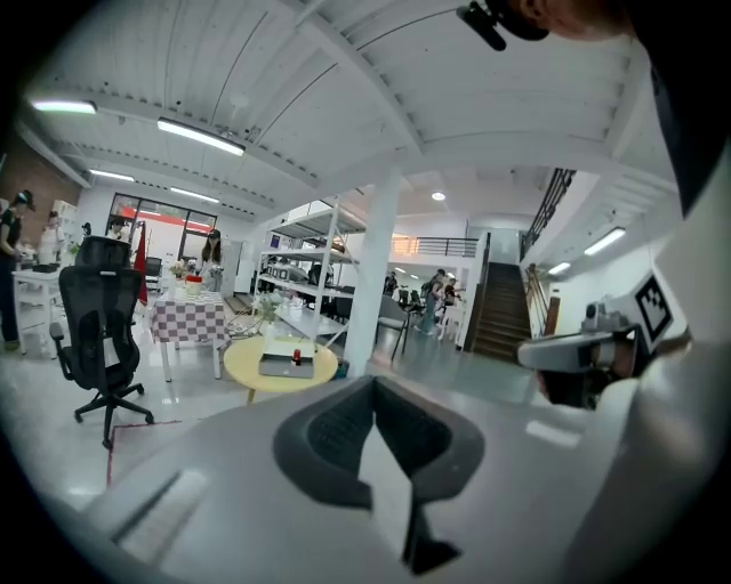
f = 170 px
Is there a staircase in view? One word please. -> Yes
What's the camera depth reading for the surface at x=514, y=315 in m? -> ~3.32 metres
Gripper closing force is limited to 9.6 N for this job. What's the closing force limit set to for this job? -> 9.6 N
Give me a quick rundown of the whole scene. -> It's a bright, open indoor workspace seen through a fisheye lens, with gripper jaws in the foreground. There are tables, a black office chair, white metal shelving and a staircase at the back. Several people are standing around the room.
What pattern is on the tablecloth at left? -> It has a checkered pattern of light and dark squares.
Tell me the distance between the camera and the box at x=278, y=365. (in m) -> ~0.65 metres
